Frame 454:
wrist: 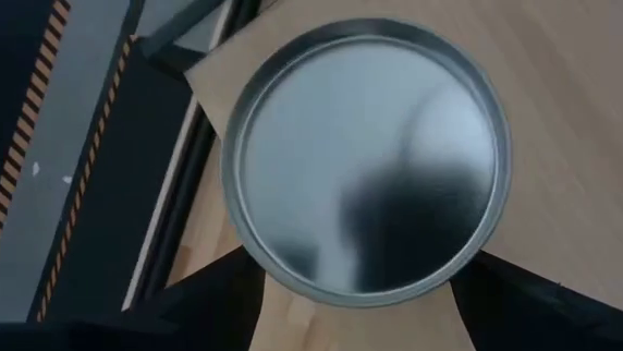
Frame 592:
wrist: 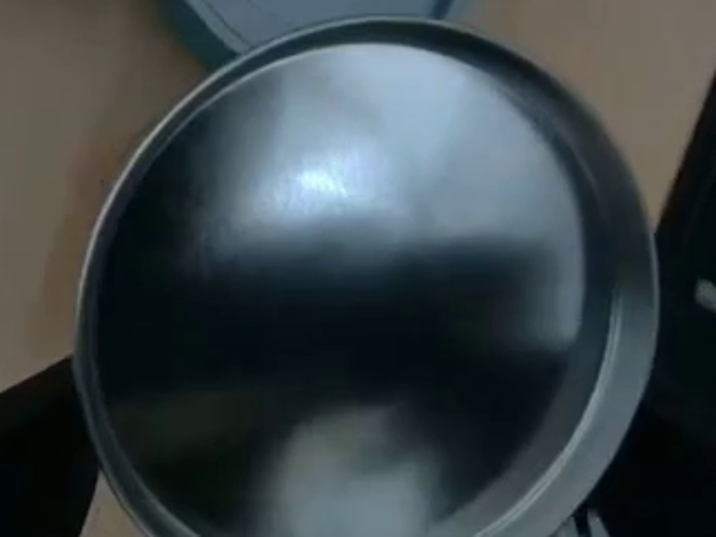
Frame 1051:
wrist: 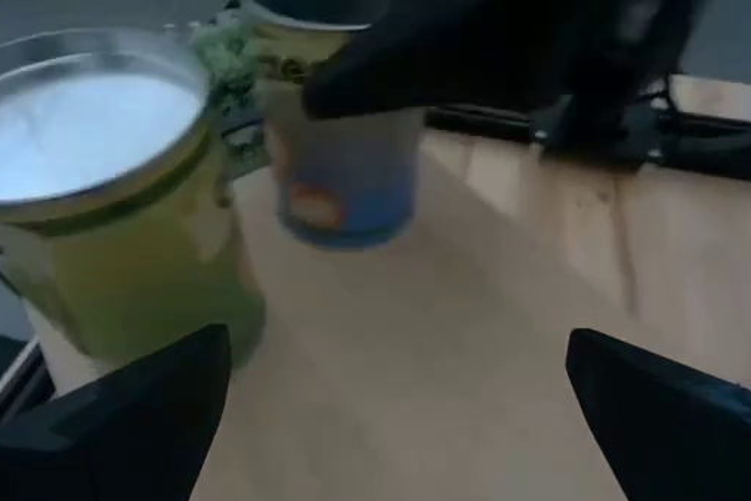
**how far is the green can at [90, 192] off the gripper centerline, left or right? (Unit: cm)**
Measured left/right from the fingertips, the green can at [90, 192] sits 6 centimeters left.

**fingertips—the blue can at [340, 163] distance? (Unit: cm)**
Measured from the fingertips, the blue can at [340, 163] is 9 centimeters away.

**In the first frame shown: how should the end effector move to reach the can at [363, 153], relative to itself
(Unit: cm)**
The arm brings its fingertips to the can at [363, 153] by translating the gripper 0 centimeters left, 4 centimeters up and 2 centimeters back.

